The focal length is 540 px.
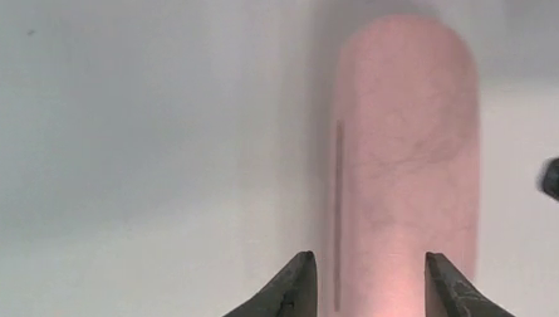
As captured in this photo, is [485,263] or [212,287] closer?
[212,287]

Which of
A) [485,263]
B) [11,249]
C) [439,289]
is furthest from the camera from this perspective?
[485,263]

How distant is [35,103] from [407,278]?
0.149 meters

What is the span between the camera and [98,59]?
215mm

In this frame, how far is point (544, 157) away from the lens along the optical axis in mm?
259

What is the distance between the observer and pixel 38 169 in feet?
0.688

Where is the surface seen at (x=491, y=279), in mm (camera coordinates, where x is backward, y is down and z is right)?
(-251, 59, 104)

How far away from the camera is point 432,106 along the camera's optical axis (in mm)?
207

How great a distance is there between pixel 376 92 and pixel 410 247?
61 mm

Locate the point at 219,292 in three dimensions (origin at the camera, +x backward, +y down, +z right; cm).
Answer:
(-22.2, 5.4, -2.4)

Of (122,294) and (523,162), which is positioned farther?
(523,162)

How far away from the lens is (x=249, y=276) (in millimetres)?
225

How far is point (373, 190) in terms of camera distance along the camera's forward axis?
204 millimetres

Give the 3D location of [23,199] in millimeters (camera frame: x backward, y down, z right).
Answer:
(-208, 15, -89)

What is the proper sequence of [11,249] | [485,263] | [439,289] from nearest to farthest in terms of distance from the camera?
1. [439,289]
2. [11,249]
3. [485,263]

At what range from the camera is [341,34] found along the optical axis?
0.236 metres

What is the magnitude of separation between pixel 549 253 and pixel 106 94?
0.713 ft

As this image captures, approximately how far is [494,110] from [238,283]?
14.4cm

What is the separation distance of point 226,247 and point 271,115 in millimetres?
57

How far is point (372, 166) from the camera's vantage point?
0.204 m

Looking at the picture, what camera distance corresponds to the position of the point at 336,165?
0.729ft

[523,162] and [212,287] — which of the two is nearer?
[212,287]

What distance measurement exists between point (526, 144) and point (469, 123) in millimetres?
64
